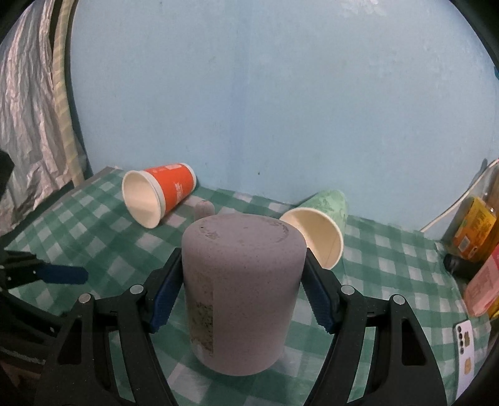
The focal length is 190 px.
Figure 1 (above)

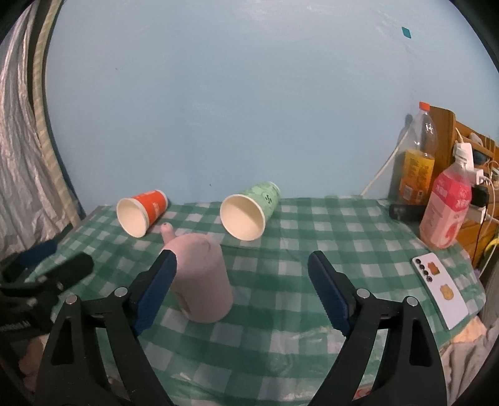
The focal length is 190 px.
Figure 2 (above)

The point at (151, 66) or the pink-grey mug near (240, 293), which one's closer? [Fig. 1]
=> The pink-grey mug near (240, 293) and the point at (151, 66) differ in depth, and the closer of them is the pink-grey mug near (240, 293).
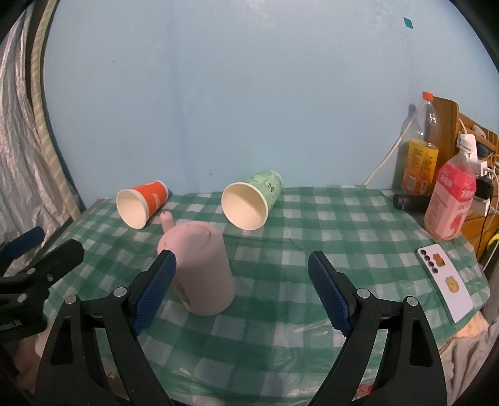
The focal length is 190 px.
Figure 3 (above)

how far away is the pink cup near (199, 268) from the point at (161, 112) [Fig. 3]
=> Measured point to point, the point at (161, 112) and the pink cup near (199, 268) are 0.367m apart.
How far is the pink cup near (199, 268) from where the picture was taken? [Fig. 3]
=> From where the picture was taken, the pink cup near (199, 268) is about 0.159m away.
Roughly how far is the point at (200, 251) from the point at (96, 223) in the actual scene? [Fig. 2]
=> Straight-line distance, the point at (200, 251) to the point at (96, 223): 0.423m.
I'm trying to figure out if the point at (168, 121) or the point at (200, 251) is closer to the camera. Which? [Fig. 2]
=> Of the two, the point at (168, 121) and the point at (200, 251), the one nearest the camera is the point at (200, 251).
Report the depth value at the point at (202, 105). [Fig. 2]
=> The range from the camera to the point at (202, 105) is 0.362m.
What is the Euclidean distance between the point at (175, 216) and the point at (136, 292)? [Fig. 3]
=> Measured point to point, the point at (175, 216) and the point at (136, 292) are 0.333m apart.
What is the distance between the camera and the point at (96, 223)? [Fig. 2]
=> The point at (96, 223) has a depth from the camera of 0.413m.
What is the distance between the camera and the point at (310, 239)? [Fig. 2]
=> Along the camera's viewing axis, the point at (310, 239) is 0.323m out.
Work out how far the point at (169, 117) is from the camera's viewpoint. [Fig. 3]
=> The estimated depth of the point at (169, 117) from the camera is 0.376m.
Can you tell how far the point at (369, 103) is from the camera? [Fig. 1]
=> Seen from the camera, the point at (369, 103) lies at a depth of 0.210m.
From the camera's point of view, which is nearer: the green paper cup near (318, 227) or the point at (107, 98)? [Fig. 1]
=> Comparing the green paper cup near (318, 227) and the point at (107, 98), the smaller distance from the camera belongs to the green paper cup near (318, 227).
